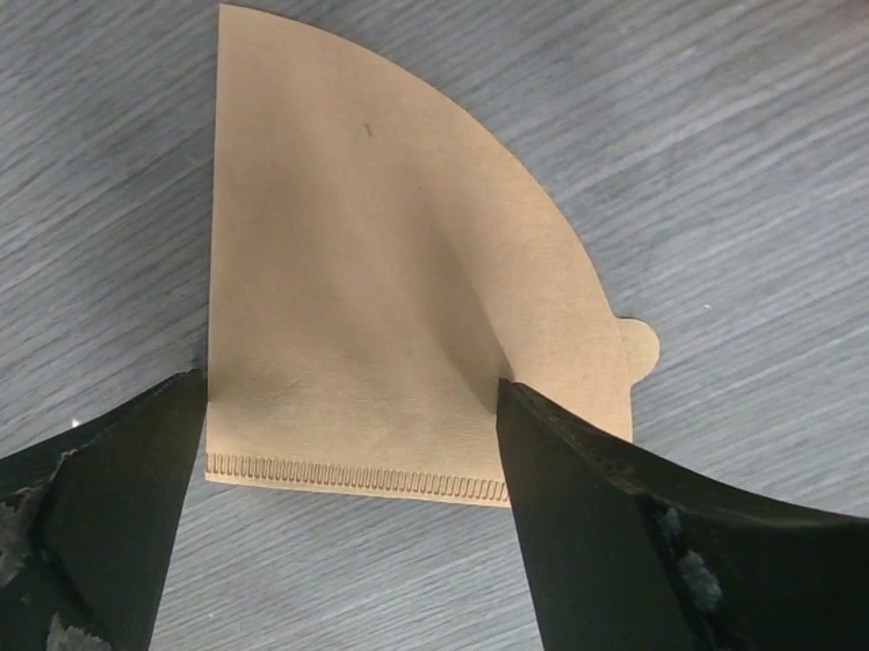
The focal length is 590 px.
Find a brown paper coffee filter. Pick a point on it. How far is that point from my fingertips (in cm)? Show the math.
Where the fingertips would meet: at (347, 394), depth ~ 14.9 cm
Brown paper coffee filter: at (405, 284), depth ~ 14.3 cm
Ahead = object depth - fingertip depth = 14.3 - 14.9 = -0.6 cm
Right of the fingertips ~ 1.4 cm
Down from the fingertips ~ -2.7 cm
Total distance = sqrt(ahead**2 + right**2 + down**2) = sqrt((-0.6)**2 + 1.4**2 + (-2.7)**2) = 3.1 cm
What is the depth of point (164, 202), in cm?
13.9
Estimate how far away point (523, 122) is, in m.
0.130
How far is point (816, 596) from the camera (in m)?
0.051
